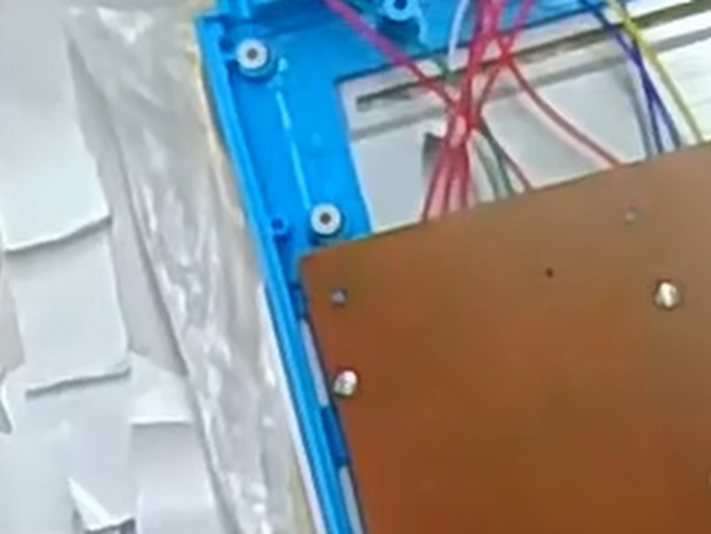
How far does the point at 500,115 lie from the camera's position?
254mm

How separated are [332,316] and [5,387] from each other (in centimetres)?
7.5

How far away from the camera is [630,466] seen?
0.820 ft

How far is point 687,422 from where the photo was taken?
0.814ft

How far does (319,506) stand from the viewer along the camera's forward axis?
25.4cm

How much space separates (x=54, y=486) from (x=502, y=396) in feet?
0.293

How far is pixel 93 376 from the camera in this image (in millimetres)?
296

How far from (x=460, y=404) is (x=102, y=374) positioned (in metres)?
0.074

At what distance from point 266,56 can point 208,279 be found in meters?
0.037

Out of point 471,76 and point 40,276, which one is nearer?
point 471,76

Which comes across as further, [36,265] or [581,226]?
[36,265]

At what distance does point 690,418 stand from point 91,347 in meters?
0.110

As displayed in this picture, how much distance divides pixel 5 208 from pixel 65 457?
1.85 inches

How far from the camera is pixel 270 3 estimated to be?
258mm

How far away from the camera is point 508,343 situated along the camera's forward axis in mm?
254

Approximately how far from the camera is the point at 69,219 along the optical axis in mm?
299

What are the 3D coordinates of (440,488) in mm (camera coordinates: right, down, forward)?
(13, 34, 254)

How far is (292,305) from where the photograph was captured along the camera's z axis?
0.254 meters

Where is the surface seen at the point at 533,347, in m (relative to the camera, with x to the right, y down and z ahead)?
(0.027, 0.012, 0.253)

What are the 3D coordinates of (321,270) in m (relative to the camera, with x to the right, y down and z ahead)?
(-0.005, 0.000, 0.255)

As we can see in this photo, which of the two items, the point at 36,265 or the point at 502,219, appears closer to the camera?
the point at 502,219
